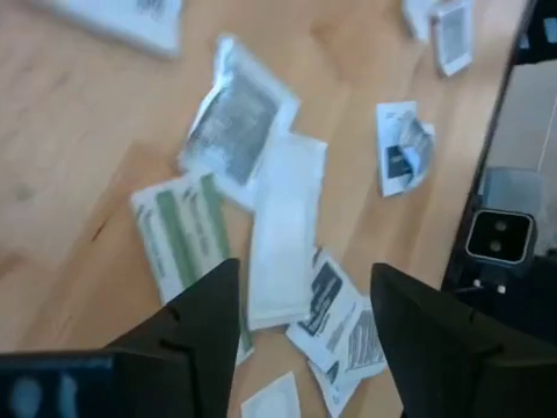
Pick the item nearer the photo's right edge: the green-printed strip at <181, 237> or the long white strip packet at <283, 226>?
The long white strip packet.
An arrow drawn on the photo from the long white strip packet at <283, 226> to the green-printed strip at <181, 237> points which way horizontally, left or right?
Left.
